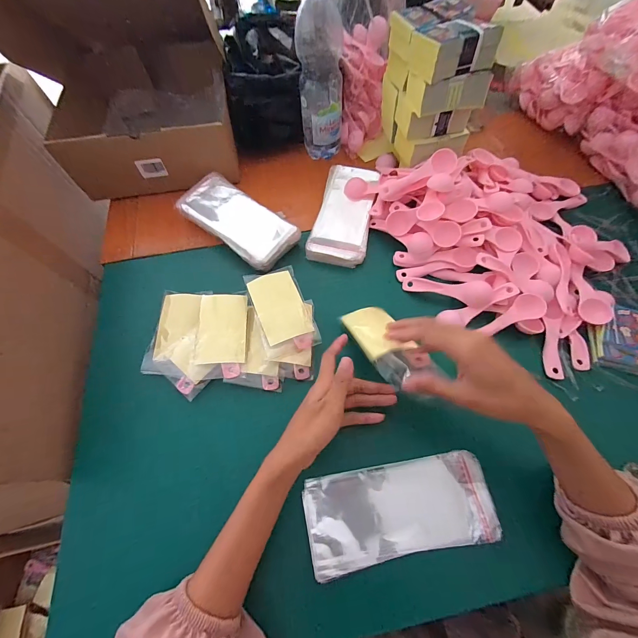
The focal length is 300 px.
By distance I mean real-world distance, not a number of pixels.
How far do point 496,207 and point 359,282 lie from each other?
0.218 meters

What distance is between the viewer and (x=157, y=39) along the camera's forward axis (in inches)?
21.02

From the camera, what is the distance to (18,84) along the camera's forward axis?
17.73 inches

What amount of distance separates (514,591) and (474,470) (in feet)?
0.509

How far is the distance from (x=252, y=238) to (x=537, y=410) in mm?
382

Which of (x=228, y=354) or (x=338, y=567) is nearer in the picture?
(x=338, y=567)

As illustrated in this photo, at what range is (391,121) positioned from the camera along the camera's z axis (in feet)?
1.647

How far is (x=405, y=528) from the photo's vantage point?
30.8 centimetres

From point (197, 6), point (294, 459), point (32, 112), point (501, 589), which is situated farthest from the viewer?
point (197, 6)

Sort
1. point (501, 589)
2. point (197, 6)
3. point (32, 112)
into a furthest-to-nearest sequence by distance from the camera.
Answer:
point (197, 6), point (32, 112), point (501, 589)

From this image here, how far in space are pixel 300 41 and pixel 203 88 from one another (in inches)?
11.88

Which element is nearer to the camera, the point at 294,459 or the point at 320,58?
the point at 294,459

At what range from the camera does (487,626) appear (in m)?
0.348

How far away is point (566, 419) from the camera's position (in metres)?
0.242

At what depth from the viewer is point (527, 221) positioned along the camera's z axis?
1.450ft

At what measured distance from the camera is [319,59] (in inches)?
16.22

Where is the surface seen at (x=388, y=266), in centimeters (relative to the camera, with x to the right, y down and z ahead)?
(10.4, -7.9, 45.3)

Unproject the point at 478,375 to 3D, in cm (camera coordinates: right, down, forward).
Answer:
(13.1, 4.7, 24.8)

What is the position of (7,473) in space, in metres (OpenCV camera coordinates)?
(-0.304, 0.150, 0.294)

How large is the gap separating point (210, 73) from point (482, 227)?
58.9 centimetres

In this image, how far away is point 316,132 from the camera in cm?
49.6

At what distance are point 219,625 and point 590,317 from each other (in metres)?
0.513

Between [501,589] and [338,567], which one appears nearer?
[338,567]
